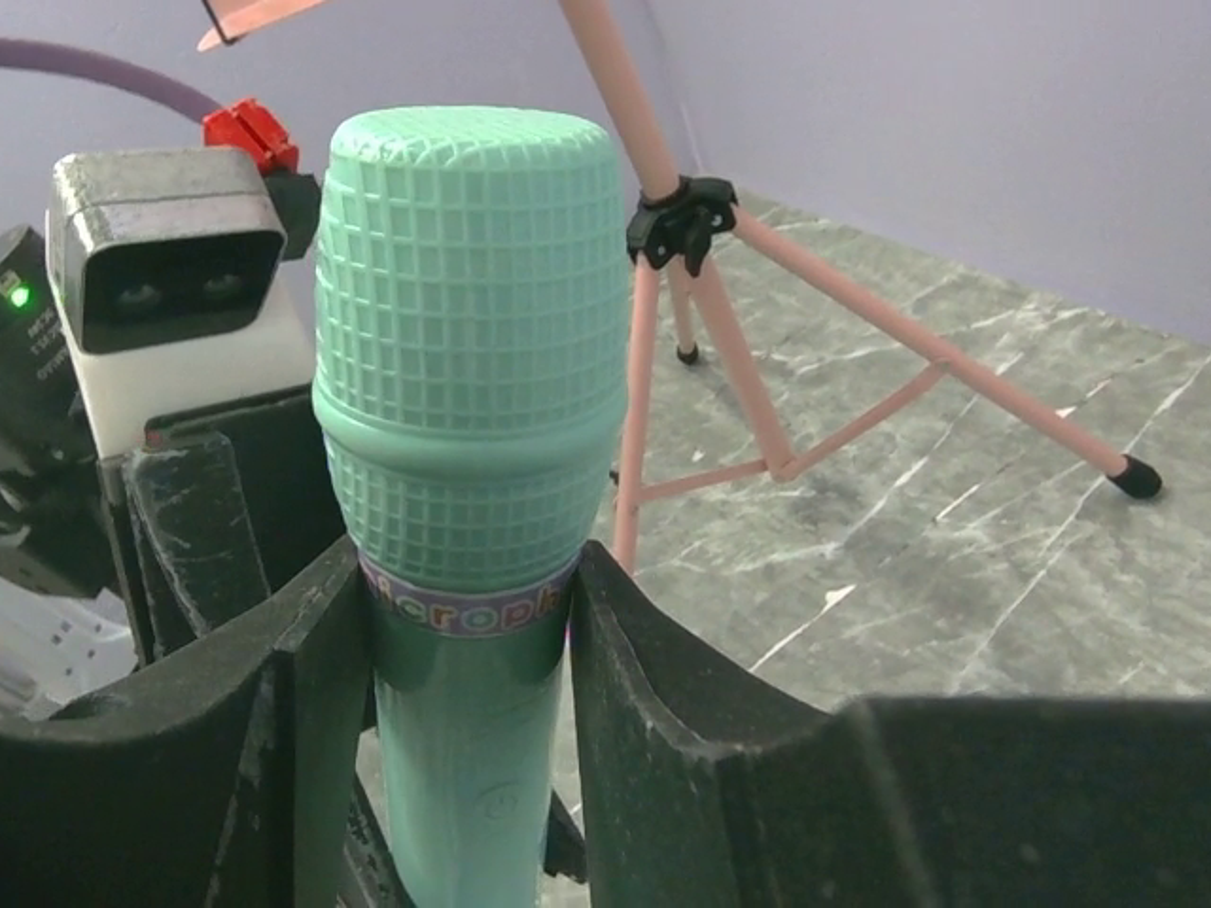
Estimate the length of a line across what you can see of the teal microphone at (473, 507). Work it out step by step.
Actual span ≈ 3.7 cm
Edges: (341, 505), (597, 509)
Apparent span = √((597 - 341)² + (509 - 505)²) = 256 px
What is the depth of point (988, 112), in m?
0.575
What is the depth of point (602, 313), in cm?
10.6
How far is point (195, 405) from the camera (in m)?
0.192
